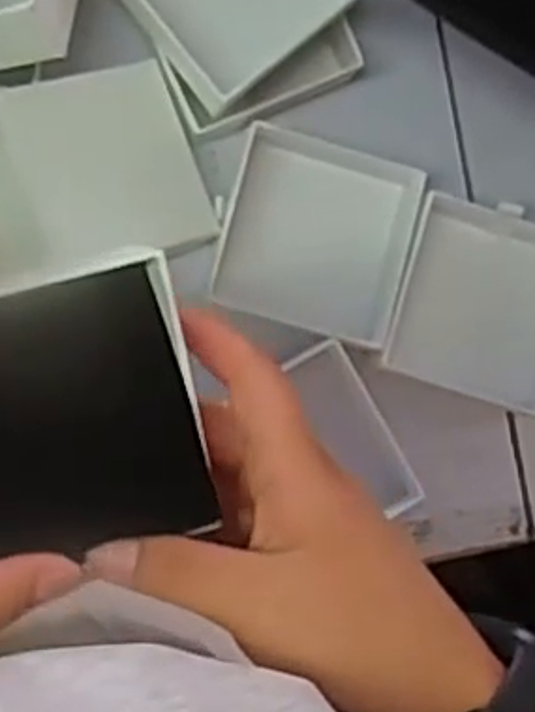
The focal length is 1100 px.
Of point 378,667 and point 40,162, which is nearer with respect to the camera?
point 378,667

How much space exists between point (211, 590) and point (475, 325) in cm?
30.0

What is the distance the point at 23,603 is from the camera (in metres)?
0.302

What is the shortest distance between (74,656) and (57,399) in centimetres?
22.1

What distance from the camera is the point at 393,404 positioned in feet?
1.850

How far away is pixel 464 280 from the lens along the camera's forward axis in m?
0.569

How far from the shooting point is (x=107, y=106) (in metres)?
0.497

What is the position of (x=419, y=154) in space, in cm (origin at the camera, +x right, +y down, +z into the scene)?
(7.6, -10.1, 56.2)

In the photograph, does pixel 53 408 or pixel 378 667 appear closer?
pixel 378 667

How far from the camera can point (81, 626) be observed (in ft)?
1.207

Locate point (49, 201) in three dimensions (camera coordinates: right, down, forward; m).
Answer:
(-0.096, -0.068, 0.482)

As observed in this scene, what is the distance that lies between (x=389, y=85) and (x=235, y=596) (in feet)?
1.085

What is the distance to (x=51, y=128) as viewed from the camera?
1.580ft

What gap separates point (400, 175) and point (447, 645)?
276 millimetres

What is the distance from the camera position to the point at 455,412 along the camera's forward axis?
572 millimetres

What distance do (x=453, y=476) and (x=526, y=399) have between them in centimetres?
5.4

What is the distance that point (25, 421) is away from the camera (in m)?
0.475

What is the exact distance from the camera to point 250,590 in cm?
30.9

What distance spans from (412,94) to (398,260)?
89mm

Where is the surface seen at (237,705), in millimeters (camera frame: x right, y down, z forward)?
(-7, 82, 259)
